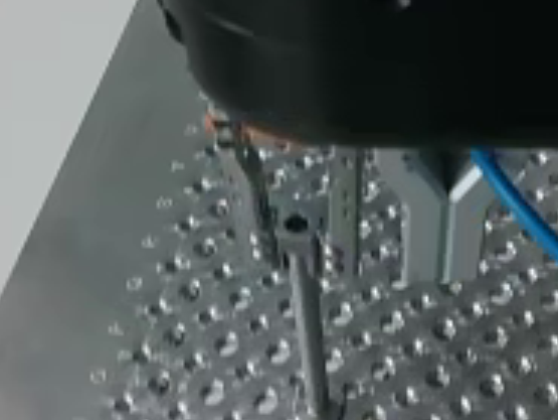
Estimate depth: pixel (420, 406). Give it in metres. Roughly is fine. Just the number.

0.33

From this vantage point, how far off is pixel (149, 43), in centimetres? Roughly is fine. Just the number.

45

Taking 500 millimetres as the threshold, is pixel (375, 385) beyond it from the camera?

No.

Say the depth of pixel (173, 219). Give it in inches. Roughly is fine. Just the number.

15

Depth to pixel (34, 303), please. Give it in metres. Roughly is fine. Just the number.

0.37

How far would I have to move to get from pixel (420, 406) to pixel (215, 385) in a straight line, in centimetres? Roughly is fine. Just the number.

8

